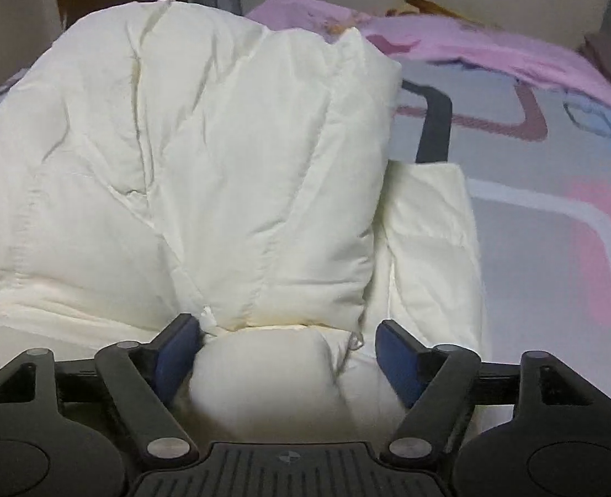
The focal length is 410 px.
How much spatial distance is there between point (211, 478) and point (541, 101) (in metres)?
0.491

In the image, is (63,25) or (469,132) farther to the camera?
(63,25)

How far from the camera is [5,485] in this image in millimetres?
38

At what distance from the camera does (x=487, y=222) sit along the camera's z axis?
24.8cm

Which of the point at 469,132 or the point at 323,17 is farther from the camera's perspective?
the point at 323,17

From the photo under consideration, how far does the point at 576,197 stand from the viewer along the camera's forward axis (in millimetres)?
267

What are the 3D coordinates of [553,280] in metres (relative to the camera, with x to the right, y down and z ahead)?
(0.146, 0.020, 0.211)

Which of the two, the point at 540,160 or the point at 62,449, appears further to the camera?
the point at 540,160

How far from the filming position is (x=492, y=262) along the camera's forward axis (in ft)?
0.725

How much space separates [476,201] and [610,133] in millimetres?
259

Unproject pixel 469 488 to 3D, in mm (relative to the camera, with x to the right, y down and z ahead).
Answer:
(23, 33, 47)

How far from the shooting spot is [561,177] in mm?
287

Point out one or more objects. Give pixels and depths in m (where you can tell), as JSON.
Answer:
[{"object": "flat panel", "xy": [432, 234]}, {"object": "bedsheet", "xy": [593, 234], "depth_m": 0.238}, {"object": "jacket", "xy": [179, 179]}]

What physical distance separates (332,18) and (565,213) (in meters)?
0.858

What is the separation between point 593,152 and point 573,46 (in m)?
1.628

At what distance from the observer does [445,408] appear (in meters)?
0.069

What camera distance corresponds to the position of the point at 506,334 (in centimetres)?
18.5

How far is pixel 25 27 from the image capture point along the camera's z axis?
1664 mm
